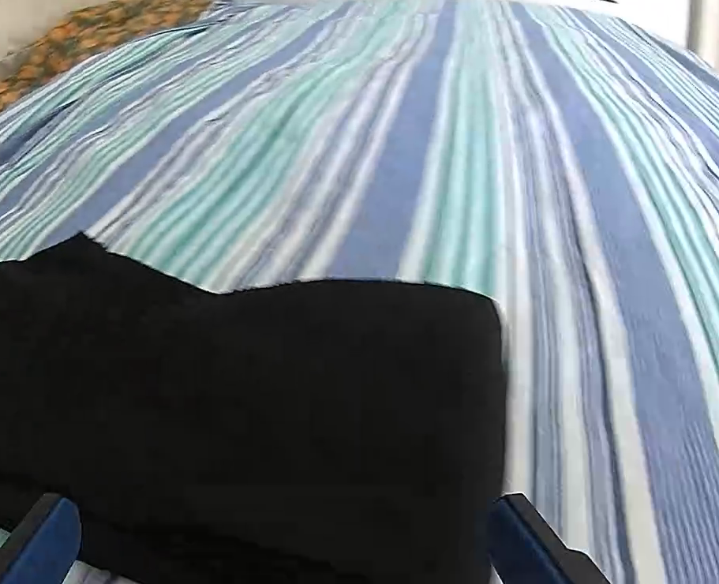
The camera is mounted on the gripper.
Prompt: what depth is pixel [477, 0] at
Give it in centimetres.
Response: 127.1 cm

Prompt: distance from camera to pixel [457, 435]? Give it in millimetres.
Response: 197 mm

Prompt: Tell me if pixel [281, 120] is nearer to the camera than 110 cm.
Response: yep

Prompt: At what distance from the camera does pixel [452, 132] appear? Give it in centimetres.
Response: 47.5 cm

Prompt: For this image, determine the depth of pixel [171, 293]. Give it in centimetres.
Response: 29.2 cm

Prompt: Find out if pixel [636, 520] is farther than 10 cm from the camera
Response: yep

